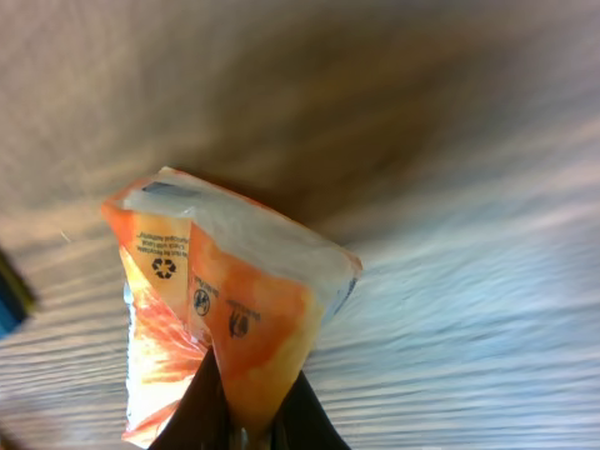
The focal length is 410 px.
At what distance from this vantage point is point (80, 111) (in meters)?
0.101

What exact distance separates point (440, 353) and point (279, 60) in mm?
86

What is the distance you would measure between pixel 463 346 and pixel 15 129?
5.40 inches

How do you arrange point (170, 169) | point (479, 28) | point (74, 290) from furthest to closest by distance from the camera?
point (74, 290) > point (170, 169) > point (479, 28)

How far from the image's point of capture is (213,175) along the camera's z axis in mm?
103

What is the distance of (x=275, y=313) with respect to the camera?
0.074 meters

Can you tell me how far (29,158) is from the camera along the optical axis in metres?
0.110

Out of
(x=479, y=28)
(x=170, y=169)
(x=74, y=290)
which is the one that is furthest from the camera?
(x=74, y=290)

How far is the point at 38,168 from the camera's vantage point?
11.1cm

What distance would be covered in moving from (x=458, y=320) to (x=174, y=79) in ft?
0.305

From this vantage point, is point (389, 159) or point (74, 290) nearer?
point (389, 159)

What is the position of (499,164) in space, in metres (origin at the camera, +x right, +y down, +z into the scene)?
(0.042, -0.013, 0.091)

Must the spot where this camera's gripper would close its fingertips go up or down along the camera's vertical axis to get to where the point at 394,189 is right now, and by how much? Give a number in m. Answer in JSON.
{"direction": "up", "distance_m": 0.043}

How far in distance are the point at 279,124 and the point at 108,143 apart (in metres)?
0.047

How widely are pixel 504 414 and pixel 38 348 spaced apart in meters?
0.160

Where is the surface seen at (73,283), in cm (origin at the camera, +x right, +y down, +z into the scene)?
(-7.6, 2.0, 12.8)

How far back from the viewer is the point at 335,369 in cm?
12.3

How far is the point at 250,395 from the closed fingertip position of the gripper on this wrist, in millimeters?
22

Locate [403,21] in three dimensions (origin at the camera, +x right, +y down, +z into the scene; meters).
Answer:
(0.020, -0.040, 0.082)

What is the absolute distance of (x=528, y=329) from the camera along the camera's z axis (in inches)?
4.18

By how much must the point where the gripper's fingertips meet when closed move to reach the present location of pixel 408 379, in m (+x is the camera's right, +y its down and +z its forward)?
(0.041, 0.010, 0.025)

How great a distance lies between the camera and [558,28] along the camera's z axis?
0.258 ft

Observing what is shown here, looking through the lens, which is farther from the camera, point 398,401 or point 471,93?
point 398,401

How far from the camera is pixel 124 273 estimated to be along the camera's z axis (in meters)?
0.122

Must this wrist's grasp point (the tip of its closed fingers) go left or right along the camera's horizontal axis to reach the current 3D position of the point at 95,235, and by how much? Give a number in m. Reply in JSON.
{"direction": "left", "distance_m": 0.052}

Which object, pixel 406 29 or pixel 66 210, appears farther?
pixel 66 210

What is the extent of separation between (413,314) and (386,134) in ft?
0.159
